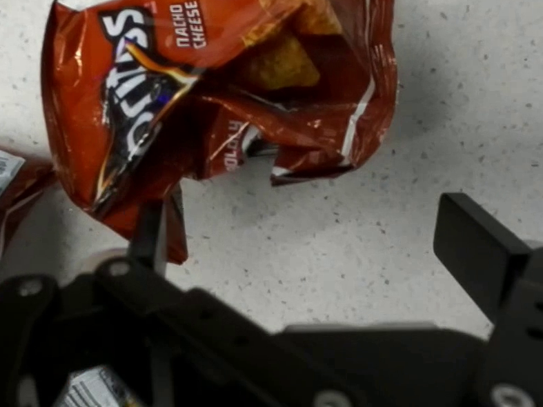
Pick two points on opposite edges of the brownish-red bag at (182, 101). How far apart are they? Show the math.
Physical span ≈ 13.4 cm
Endpoints: (48, 127), (394, 62)
Apparent span = √((394 − 48)² + (127 − 62)²) = 352 px
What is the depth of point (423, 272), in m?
0.246
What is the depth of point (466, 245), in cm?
14.2
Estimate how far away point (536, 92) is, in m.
0.225
